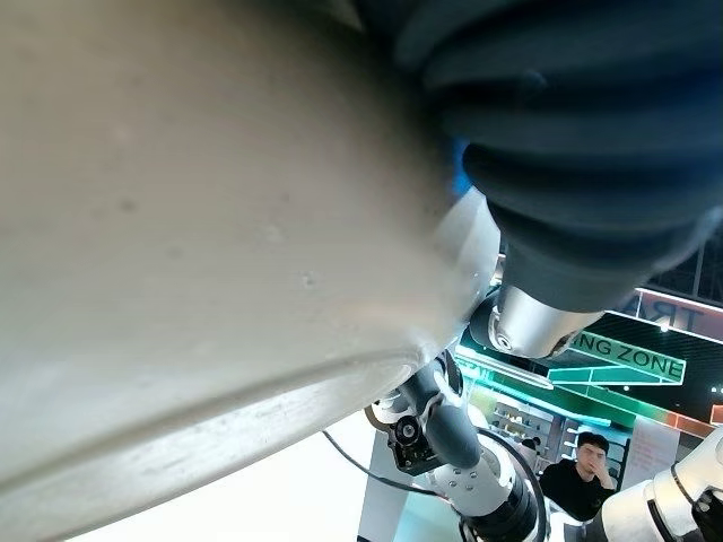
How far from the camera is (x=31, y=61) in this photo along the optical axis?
35 millimetres

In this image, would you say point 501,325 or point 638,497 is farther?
point 638,497

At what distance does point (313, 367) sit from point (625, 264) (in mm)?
64

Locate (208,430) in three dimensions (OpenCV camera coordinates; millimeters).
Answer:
(-34, 29, 74)

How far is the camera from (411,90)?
0.062 meters

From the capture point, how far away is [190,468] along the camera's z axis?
0.085 metres

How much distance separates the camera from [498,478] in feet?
0.898

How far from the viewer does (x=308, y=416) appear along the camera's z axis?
0.099 m

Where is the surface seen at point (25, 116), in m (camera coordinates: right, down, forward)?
(-0.036, -0.018, 0.036)

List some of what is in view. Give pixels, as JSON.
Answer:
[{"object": "person", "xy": [588, 468]}]

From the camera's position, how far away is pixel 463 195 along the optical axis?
0.084m

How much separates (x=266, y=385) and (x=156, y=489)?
0.136 ft

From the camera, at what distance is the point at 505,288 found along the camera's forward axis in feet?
0.316

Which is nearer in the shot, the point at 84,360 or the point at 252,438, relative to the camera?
the point at 84,360

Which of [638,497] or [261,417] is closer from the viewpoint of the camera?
[261,417]

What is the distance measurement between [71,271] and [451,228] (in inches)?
2.85

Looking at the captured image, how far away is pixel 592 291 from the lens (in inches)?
2.91

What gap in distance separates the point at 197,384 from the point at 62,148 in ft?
0.130
